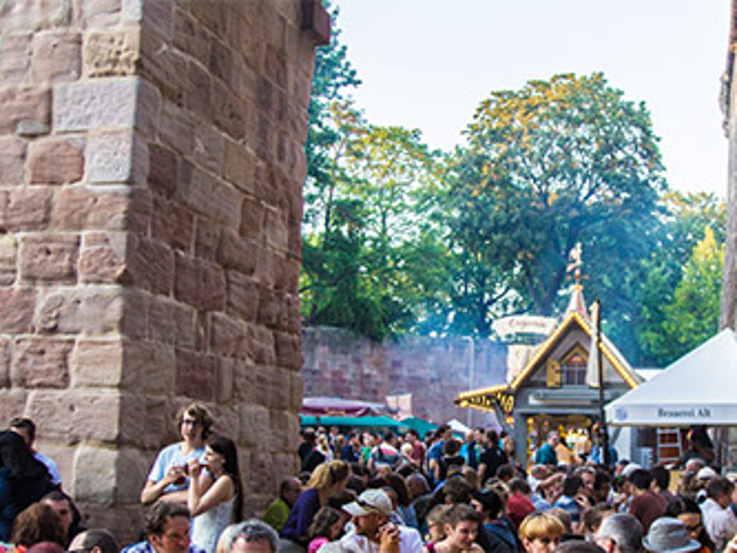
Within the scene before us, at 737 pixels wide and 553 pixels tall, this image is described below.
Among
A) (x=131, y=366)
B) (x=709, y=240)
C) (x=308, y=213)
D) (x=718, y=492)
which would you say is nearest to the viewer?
(x=131, y=366)

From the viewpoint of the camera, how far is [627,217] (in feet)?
149

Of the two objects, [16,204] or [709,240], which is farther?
[709,240]

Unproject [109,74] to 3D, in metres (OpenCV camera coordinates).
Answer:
(-1.23, -0.96, 6.25)

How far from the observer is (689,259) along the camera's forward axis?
4995 cm

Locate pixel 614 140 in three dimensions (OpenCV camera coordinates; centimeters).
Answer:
(888, -493, 4604)

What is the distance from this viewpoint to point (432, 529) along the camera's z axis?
5782mm

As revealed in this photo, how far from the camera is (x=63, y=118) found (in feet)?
20.7

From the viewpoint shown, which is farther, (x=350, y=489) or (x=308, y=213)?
(x=308, y=213)

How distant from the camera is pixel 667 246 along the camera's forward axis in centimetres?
4809

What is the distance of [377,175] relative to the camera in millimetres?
42974

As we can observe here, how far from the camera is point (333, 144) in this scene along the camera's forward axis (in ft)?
130

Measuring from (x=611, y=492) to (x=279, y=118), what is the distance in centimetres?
413

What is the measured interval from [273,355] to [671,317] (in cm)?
4107

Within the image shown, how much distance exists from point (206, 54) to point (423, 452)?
12104mm

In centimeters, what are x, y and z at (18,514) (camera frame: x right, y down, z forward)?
(-139, 95, 527)

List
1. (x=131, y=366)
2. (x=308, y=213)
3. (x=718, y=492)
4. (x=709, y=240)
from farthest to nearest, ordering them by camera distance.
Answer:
(x=709, y=240), (x=308, y=213), (x=718, y=492), (x=131, y=366)

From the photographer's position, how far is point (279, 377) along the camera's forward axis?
809 centimetres

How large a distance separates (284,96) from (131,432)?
9.66 feet

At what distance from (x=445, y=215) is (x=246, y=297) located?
38.8 meters

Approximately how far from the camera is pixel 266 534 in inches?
182

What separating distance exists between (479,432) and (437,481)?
160cm

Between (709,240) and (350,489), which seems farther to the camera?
(709,240)
